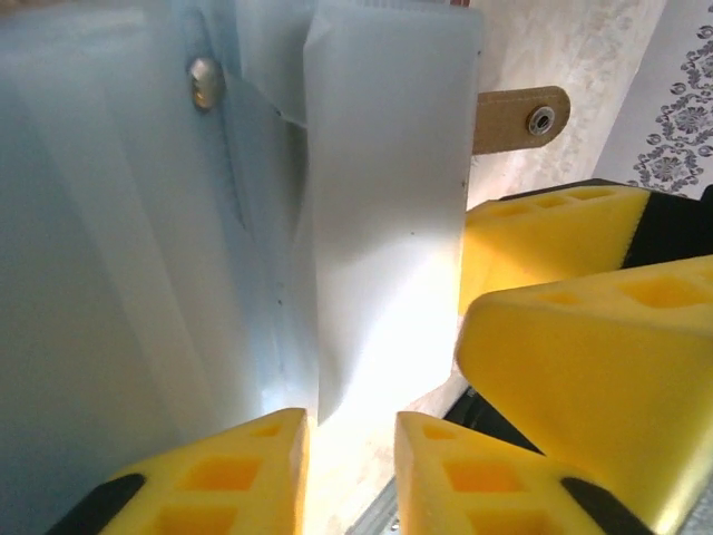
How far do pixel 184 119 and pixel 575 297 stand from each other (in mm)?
67

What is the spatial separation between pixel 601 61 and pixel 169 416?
0.35 m

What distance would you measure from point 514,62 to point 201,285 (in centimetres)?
15.1

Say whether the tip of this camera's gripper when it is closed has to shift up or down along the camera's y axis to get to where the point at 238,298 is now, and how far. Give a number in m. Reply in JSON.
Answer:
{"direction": "up", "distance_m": 0.029}

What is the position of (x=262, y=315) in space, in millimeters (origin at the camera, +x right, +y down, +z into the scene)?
(-19, 10, 99)

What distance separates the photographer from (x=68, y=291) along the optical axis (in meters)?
0.06

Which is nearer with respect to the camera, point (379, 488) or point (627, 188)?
point (627, 188)

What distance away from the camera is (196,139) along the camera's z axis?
7.0cm

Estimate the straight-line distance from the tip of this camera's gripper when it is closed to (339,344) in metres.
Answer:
0.02

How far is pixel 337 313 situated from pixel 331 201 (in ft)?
0.09

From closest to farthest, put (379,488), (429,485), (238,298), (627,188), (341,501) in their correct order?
(429,485) < (238,298) < (627,188) < (341,501) < (379,488)

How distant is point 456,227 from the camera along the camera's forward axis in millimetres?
108

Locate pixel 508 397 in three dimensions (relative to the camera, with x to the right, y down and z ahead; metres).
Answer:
(0.027, 0.021, 0.074)

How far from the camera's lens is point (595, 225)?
11.5 centimetres

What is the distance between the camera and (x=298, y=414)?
0.09m

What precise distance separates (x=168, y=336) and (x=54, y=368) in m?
0.02

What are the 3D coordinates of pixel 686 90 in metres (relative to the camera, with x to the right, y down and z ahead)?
(0.387, -0.207, 0.497)

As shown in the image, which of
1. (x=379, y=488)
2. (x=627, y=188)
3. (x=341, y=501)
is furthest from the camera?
(x=379, y=488)

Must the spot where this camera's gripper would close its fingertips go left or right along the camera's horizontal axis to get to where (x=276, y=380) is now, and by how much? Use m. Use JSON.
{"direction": "left", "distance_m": 0.019}

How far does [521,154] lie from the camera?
0.754ft

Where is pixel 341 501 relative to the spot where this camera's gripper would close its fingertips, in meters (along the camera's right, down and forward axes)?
(-0.005, 0.080, 0.122)

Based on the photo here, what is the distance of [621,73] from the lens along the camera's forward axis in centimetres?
39.1

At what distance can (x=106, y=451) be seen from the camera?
3.12 inches

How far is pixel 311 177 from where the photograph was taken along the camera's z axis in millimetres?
80

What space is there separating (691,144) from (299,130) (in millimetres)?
608

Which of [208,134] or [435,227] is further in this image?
[435,227]
